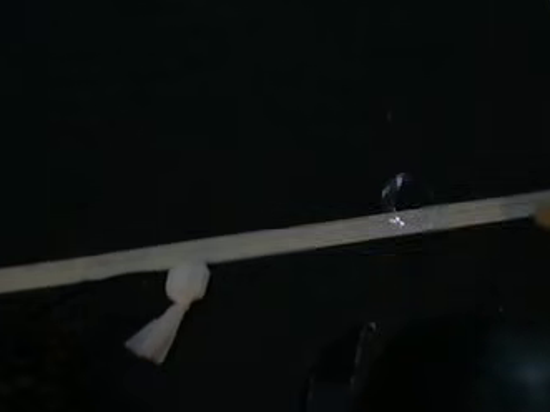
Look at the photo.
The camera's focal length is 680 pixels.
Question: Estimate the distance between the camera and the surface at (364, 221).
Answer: 86.4 centimeters

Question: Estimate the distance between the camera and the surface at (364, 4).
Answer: 104.7 centimeters

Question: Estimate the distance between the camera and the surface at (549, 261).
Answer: 79.6 centimeters

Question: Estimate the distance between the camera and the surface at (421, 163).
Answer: 89.3 centimeters

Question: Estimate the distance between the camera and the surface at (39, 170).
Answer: 97.6 centimeters

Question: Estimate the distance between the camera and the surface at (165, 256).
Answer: 88.5 centimeters

